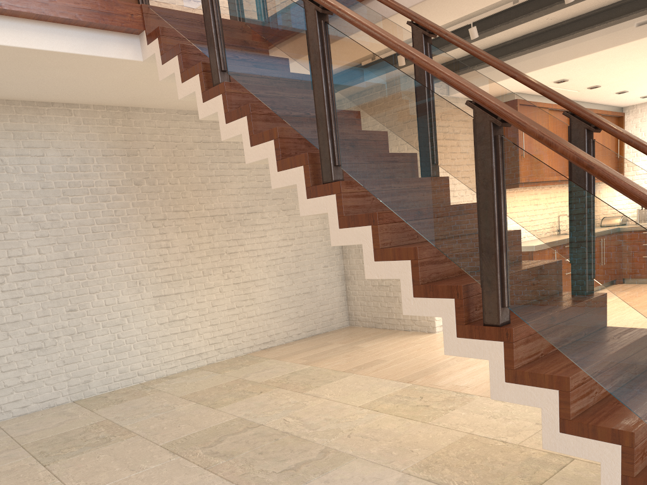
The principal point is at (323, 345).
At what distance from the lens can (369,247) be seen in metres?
2.96

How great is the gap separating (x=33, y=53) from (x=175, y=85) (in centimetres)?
140

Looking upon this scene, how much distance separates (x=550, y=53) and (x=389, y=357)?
3.55 meters

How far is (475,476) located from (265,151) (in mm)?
2315

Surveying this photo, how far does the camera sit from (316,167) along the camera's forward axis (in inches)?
127

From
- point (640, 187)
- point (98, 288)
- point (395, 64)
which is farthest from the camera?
point (98, 288)

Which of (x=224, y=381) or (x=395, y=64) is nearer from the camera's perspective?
(x=395, y=64)

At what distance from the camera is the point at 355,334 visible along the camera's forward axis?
7381 mm

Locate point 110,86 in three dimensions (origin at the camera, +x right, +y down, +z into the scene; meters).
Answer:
(-1.89, -2.30, 4.90)

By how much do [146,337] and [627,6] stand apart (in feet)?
18.0

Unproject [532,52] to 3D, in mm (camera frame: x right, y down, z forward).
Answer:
(2054, -2884, 5419)

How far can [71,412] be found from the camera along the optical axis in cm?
520

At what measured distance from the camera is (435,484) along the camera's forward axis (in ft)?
9.93

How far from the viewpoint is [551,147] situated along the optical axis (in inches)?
84.0

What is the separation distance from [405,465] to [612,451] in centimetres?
131

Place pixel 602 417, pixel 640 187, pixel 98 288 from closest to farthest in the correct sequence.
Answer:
pixel 640 187
pixel 602 417
pixel 98 288

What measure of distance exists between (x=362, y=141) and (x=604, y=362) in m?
1.62

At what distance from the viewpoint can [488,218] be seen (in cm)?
241

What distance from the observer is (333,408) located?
4.48 meters

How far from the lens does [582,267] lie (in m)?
2.19

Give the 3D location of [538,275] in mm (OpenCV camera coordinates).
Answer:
(912, -295, 2334)

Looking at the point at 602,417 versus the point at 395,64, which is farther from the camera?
the point at 395,64

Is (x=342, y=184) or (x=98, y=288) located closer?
(x=342, y=184)
